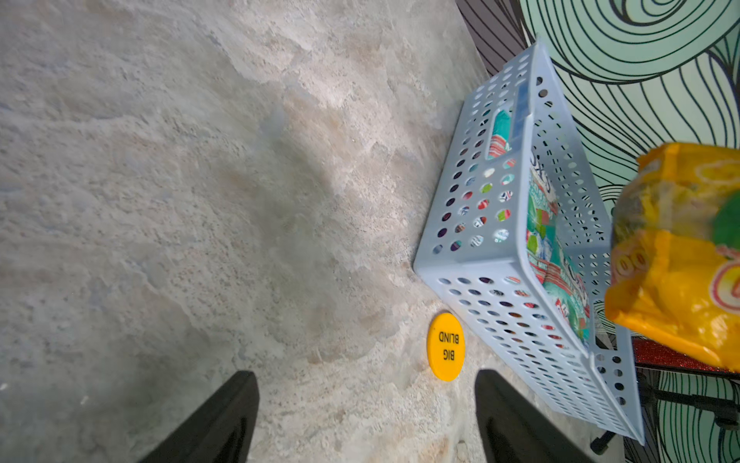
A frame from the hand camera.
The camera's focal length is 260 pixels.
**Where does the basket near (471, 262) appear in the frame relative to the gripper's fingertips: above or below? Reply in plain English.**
The basket near (471, 262) appears above the gripper's fingertips in the frame.

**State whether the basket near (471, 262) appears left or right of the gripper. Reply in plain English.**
Right, that's it.

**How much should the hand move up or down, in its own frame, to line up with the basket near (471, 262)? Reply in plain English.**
Roughly 0.1 in up.

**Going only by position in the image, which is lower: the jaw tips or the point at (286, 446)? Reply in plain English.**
In the image, the point at (286, 446) appears lower than the jaw tips.

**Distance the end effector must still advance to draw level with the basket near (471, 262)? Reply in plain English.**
Approximately 2.8 in.

